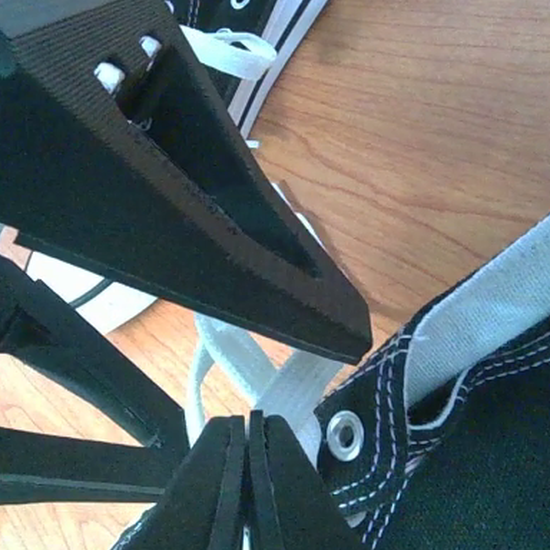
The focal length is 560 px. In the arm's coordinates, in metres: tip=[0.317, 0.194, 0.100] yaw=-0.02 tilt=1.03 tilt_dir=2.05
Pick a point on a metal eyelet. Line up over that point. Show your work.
Metal eyelet: pixel (345, 428)
Where the gripper would land: (335, 452)
Error right in the image ≈ 0.003 m
Error up in the image ≈ 0.005 m
Image right, in the arm's axes = (cos(yaw), sin(yaw)) = (cos(-0.02), sin(-0.02)) = (1.000, -0.020)
Image up, in the arm's axes = (-sin(yaw), cos(yaw)) = (0.020, 1.000)
Move = error right × image right + error up × image up = 0.003 × (1.000, -0.020) + 0.005 × (0.020, 1.000) = (0.003, 0.005) m
Goal = tip + move = (0.317, 0.194) + (0.003, 0.005) = (0.320, 0.199) m
Length of the move = √(0.003² + 0.005²) = 0.006 m
Lined up already (within 0.02 m)? 0.006 < 0.02, so yes
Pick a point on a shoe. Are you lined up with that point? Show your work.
Shoe: pixel (247, 3)
Where the gripper would land: (335, 452)
Error right in the image ≈ -0.043 m
Error up in the image ≈ 0.171 m
Image right, in the arm's axes = (cos(yaw), sin(yaw)) = (cos(-0.02), sin(-0.02)) = (1.000, -0.020)
Image up, in the arm's axes = (-sin(yaw), cos(yaw)) = (0.020, 1.000)
Move = error right × image right + error up × image up = -0.043 × (1.000, -0.020) + 0.171 × (0.020, 1.000) = (-0.040, 0.172) m
Goal = tip + move = (0.317, 0.194) + (-0.040, 0.172) = (0.277, 0.366) m
Length of the move = √((-0.040)² + 0.172²) = 0.177 m
Lined up (within 0.02 m)? 0.177 ≥ 0.02, so no
